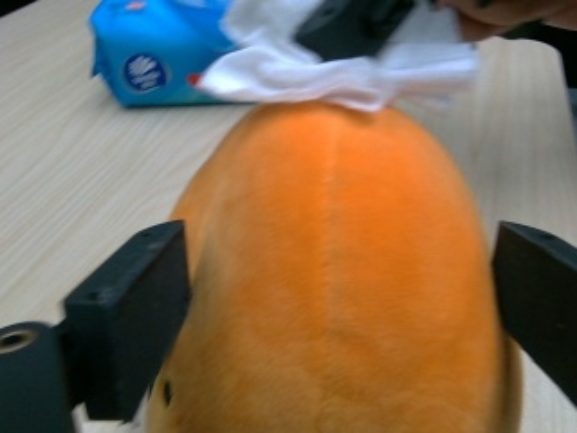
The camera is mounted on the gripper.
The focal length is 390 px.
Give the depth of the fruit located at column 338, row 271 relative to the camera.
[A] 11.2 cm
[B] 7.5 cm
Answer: B
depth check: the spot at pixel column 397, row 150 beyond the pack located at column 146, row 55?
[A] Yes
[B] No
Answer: B
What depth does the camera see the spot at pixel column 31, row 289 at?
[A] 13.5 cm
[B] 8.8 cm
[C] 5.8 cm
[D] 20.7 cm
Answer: D
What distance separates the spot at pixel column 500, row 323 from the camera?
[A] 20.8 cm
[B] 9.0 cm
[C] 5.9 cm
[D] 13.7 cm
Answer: B
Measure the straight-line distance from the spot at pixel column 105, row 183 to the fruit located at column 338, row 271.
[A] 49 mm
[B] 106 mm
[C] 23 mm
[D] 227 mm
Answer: D
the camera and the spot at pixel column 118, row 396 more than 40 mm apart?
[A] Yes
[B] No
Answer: A
